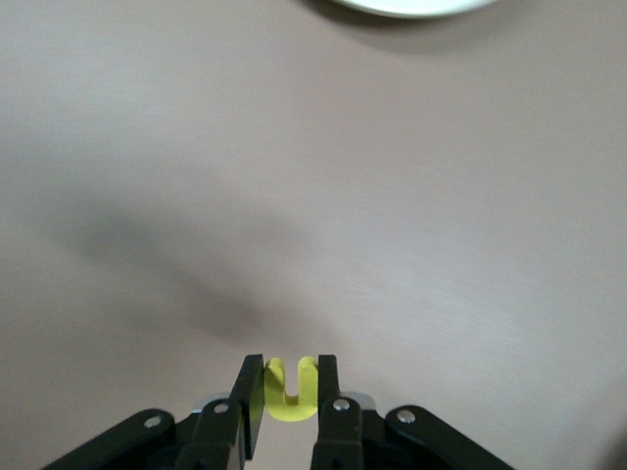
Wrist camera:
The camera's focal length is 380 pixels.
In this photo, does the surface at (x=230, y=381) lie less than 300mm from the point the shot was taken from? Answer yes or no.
Yes
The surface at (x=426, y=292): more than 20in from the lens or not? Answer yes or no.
No
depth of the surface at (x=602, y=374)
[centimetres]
24.1cm.
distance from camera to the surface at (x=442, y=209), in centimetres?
About 23.9cm from the camera.
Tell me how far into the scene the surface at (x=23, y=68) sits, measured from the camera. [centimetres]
It's roughly 22.6cm from the lens.
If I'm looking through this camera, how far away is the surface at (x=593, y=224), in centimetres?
I'd estimate 24.5cm.
